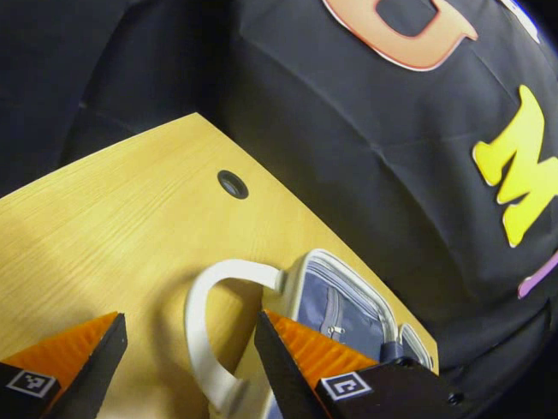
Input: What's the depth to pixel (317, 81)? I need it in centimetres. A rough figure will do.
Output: 42 centimetres
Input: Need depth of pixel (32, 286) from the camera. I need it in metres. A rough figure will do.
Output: 0.10 metres
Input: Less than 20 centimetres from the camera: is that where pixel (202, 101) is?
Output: no
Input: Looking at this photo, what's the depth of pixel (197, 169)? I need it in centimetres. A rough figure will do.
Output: 33 centimetres
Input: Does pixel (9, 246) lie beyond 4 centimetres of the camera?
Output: yes
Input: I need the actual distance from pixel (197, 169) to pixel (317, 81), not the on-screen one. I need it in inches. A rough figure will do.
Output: 11 inches
